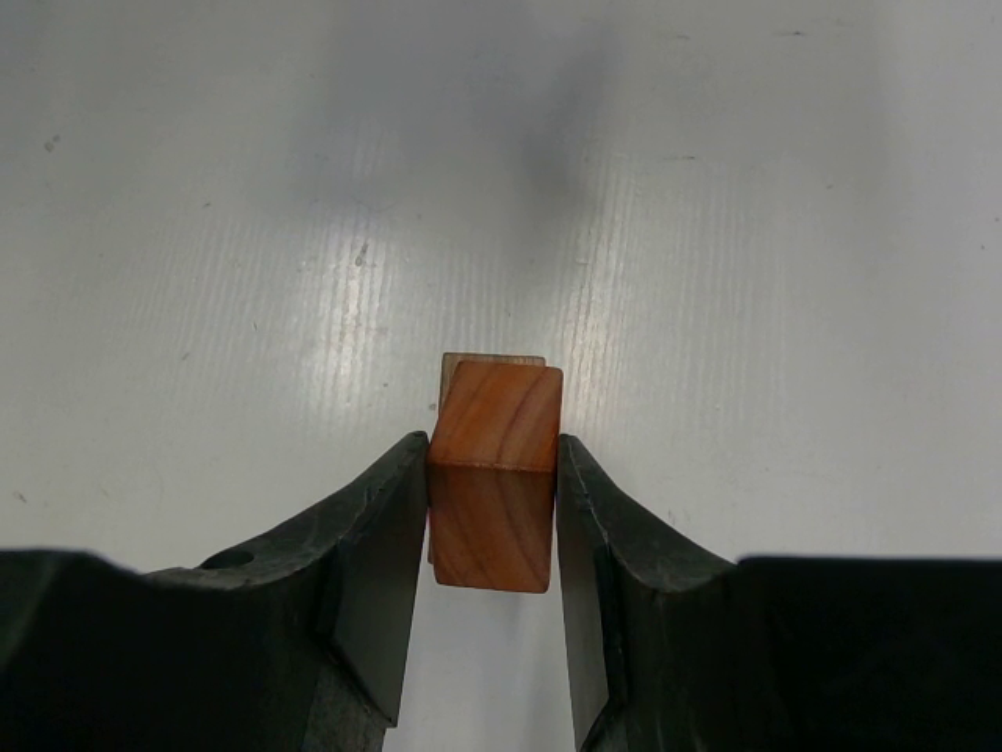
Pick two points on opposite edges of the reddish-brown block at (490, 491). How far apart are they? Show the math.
Physical span ≈ 5.9 cm
Endpoints: (484, 588), (499, 360)
Span in pixels = √((499 − 484)² + (588 − 360)²) = 228 px
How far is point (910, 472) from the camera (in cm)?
25.7
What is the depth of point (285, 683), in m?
0.061
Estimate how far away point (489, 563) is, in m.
0.151
